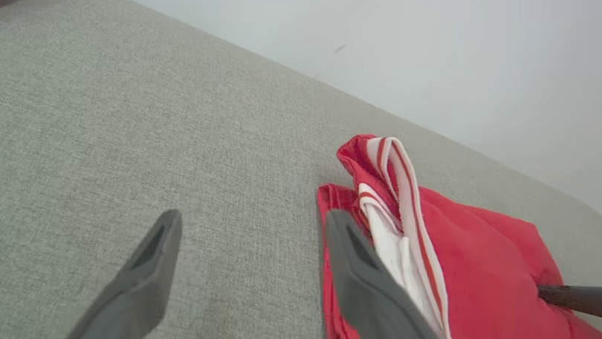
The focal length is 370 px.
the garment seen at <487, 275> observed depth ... 23 cm
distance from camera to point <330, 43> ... 58 cm
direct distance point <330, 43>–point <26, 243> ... 52 cm
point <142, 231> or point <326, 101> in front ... point <142, 231>
